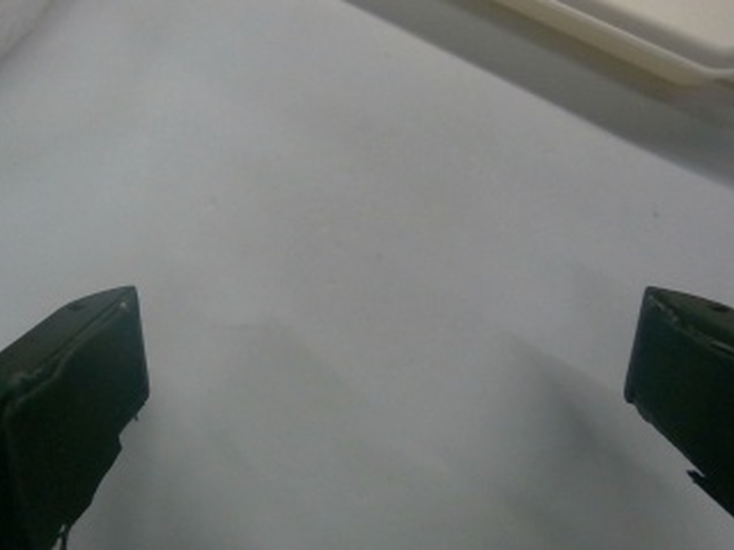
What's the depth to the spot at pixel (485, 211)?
13.3 centimeters
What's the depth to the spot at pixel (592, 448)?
10.9 centimeters
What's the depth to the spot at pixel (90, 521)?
9.7 centimeters
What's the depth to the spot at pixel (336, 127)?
14.4 centimeters
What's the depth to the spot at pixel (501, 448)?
10.8 centimeters
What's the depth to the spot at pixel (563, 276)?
12.6 centimeters
